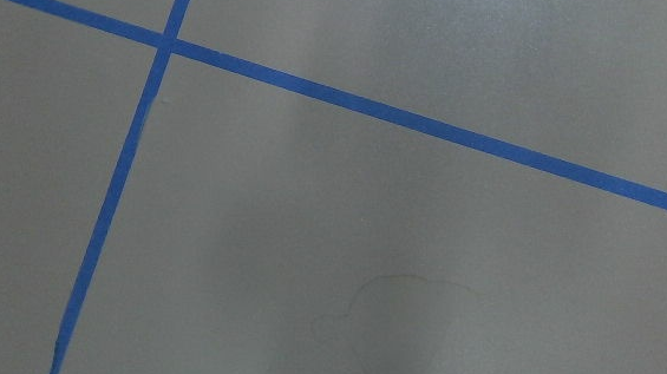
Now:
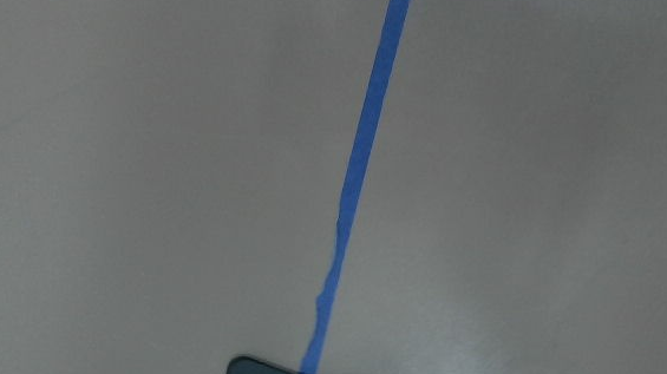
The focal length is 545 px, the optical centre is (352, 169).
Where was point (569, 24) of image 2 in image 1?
[238, 201]
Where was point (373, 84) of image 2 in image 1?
[96, 231]
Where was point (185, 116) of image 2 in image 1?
out of view
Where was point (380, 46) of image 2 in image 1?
[104, 203]
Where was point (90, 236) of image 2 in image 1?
out of view
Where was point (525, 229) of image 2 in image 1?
[201, 356]
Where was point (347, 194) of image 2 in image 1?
[67, 317]
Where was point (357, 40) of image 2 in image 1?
[87, 197]
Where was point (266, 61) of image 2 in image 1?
[16, 206]
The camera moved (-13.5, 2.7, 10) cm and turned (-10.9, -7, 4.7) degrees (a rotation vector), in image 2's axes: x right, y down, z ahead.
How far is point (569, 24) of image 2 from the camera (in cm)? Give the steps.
In image 1: (238, 201)
Lens distortion: small
With the camera's turn undone = (238, 201) rotated by (10.9, 7, -4.7) degrees = (304, 104)
Disparity in x = 304 - 569 = -265 px
Pixels from centre = 304 - 352 = -48 px
Depth = (focal length * move right - pixels from centre * move ahead) / disparity = (545 * (-13.5) - (-48) * 10) / (-265) = (-7357.5 - (-480)) / (-265) = -6877.5 / (-265) = 26.0 cm
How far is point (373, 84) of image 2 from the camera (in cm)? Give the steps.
In image 1: (96, 231)
Lens distortion: small
With the camera's turn undone = (96, 231) rotated by (10.9, 7, -4.7) degrees = (176, 144)
Disparity in x = 176 - 373 = -197 px
Pixels from centre = 176 - 352 = -176 px
Depth = (focal length * move right - pixels from centre * move ahead) / disparity = (545 * (-13.5) - (-176) * 10) / (-197) = (-7357.5 - (-1760)) / (-197) = -5597.5 / (-197) = 28.4 cm
